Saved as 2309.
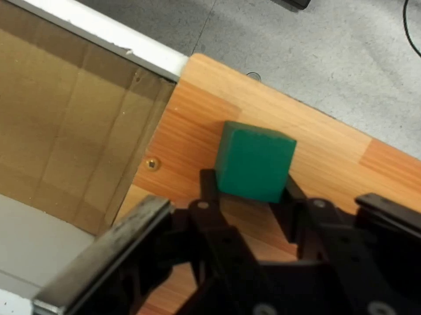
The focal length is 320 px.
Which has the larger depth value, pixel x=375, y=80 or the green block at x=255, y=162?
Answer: pixel x=375, y=80
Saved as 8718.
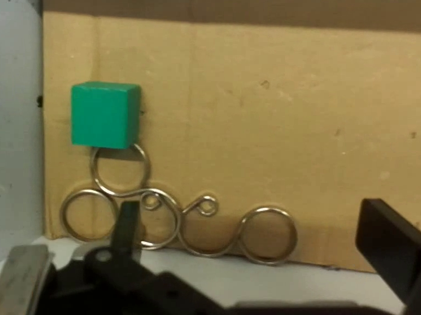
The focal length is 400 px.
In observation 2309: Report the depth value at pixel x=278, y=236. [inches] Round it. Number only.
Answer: 7
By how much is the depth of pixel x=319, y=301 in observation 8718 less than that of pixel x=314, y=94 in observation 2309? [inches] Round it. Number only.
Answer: 22
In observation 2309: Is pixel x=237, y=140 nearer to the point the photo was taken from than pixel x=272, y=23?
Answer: yes
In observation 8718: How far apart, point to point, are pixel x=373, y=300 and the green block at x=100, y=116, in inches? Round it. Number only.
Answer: 7
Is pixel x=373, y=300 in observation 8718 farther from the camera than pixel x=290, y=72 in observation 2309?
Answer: no
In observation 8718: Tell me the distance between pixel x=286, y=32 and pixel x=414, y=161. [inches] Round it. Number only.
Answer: 4
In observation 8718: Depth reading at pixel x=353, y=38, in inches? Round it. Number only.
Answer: 8
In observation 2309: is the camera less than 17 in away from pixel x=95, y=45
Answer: yes
